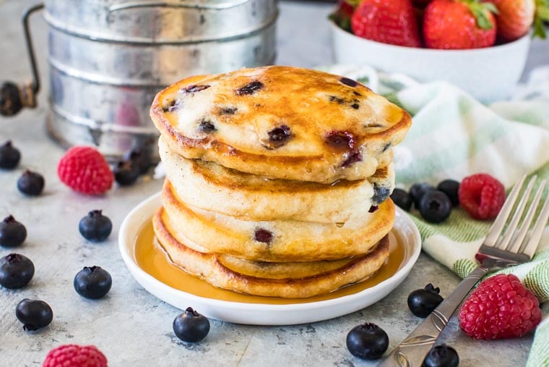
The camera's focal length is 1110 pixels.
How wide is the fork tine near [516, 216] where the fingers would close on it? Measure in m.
0.004 meters.
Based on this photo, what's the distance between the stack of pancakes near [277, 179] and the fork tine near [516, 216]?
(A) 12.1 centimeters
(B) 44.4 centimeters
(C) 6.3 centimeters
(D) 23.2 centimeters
(A) 12.1 centimeters
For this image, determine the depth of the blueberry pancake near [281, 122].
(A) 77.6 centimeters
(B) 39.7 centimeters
(B) 39.7 centimeters
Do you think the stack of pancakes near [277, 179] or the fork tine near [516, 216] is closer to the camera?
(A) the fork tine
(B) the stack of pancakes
(B) the stack of pancakes
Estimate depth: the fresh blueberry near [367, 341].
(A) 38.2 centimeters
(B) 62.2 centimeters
(A) 38.2 centimeters
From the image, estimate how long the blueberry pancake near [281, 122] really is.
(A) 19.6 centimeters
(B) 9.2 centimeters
(B) 9.2 centimeters
